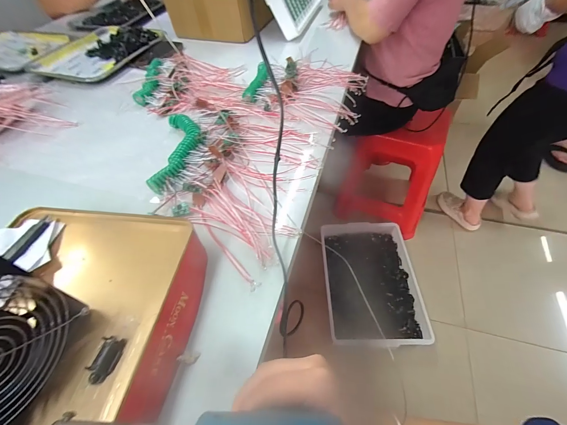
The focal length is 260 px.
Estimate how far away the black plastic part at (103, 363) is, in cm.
22.9
